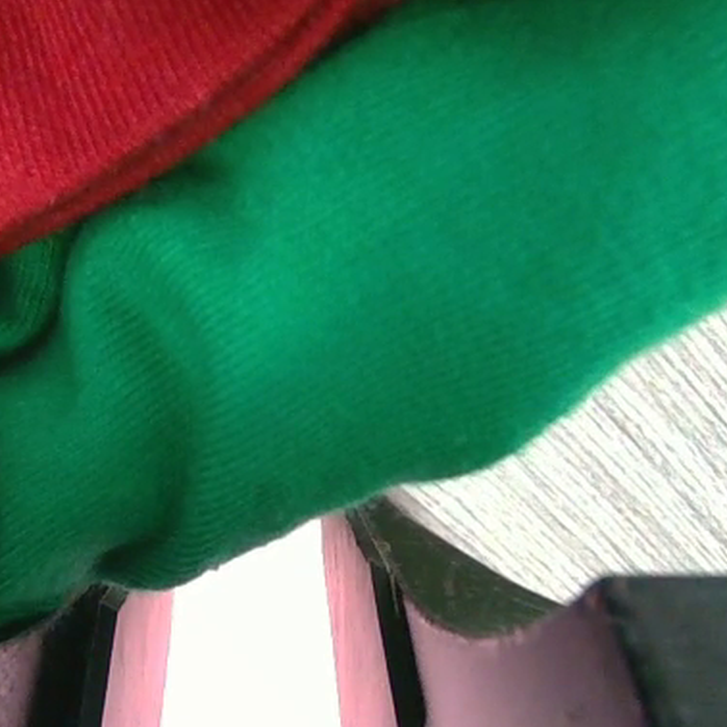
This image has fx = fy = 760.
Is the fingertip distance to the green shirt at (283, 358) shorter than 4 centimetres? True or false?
False.

